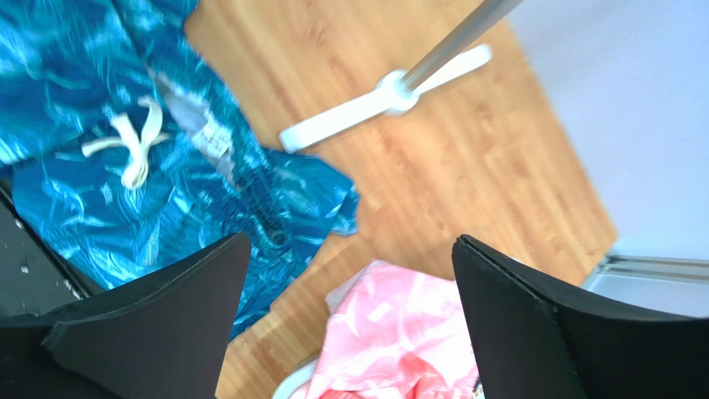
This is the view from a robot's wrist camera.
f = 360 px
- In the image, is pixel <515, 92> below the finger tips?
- No.
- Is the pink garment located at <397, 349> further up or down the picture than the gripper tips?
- The pink garment located at <397, 349> is further down in the picture.
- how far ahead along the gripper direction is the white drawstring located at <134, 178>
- The white drawstring located at <134, 178>: 145 millimetres.
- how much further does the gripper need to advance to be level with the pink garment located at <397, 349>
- The pink garment located at <397, 349>: 21 millimetres.
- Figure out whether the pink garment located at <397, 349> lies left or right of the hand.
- Right.
